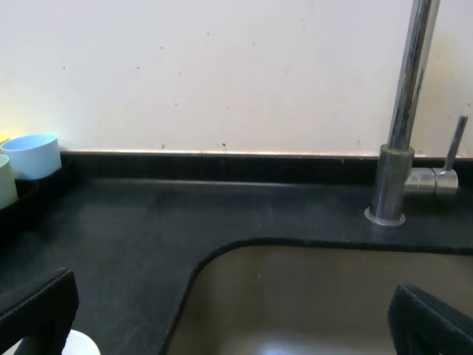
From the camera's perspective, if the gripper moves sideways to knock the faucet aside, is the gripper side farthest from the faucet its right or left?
Left
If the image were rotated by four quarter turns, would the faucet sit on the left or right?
Right
